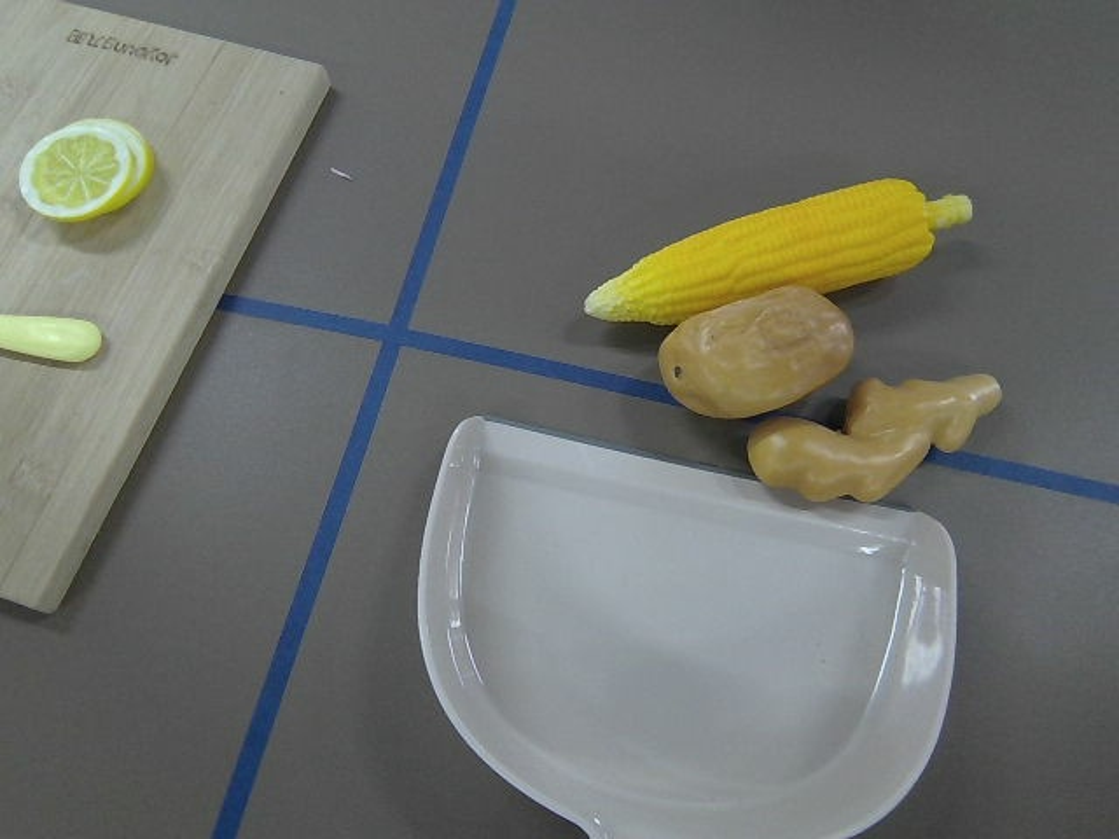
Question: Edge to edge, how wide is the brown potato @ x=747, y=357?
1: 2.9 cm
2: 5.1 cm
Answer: 2

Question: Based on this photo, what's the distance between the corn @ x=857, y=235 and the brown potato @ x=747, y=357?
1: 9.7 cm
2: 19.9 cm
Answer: 1

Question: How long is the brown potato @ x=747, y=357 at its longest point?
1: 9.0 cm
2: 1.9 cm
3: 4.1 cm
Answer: 1

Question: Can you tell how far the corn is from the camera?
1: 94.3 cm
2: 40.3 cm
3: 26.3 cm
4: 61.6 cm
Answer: 2

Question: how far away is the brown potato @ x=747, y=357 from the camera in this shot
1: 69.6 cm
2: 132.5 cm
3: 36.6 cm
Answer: 3

